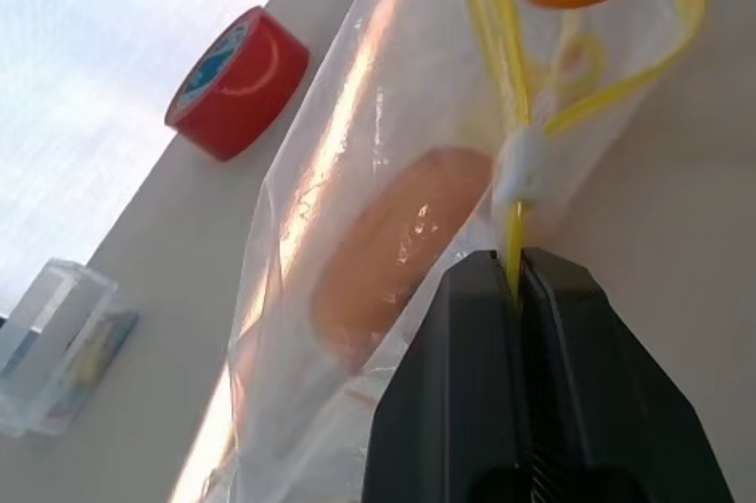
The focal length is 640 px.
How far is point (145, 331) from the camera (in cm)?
39.0
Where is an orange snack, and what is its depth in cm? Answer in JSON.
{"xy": [391, 246], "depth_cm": 20.1}
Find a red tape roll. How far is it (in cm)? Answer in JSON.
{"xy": [238, 87], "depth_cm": 43.7}
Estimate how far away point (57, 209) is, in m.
0.765
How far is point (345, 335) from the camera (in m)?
0.206
